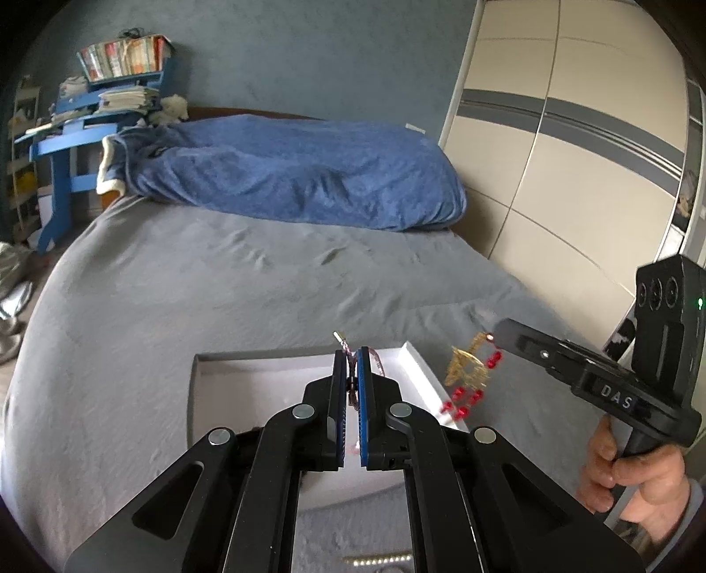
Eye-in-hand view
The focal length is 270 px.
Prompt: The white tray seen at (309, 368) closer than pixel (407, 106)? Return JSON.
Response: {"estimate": true}

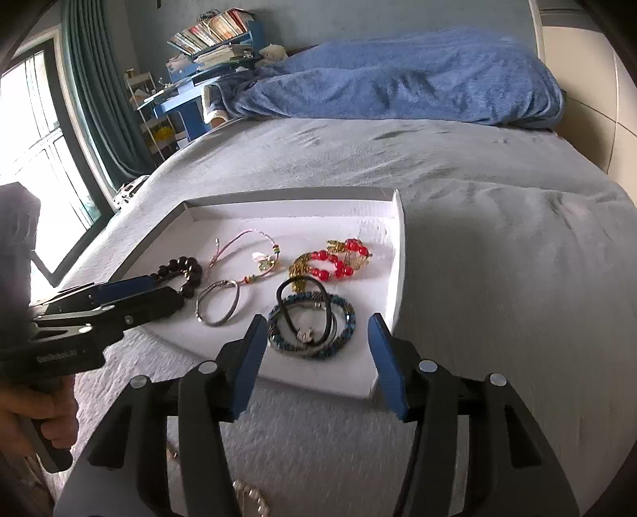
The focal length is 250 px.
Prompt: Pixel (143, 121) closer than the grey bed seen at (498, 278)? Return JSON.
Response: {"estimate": false}

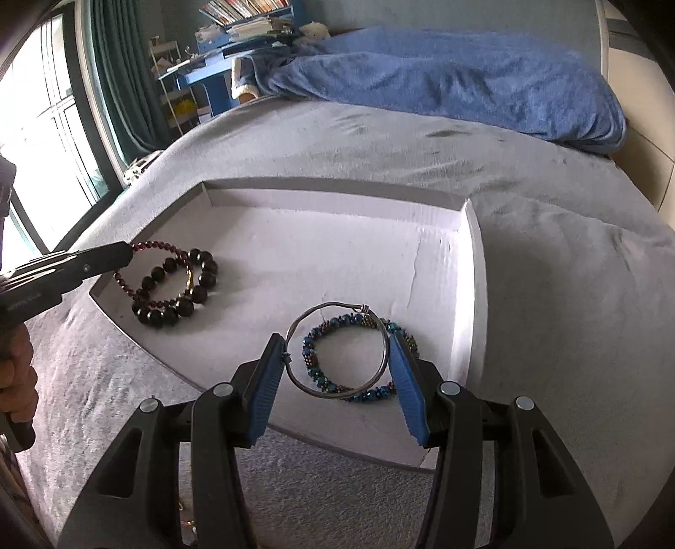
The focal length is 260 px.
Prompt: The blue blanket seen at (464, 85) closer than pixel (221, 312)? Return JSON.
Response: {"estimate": false}

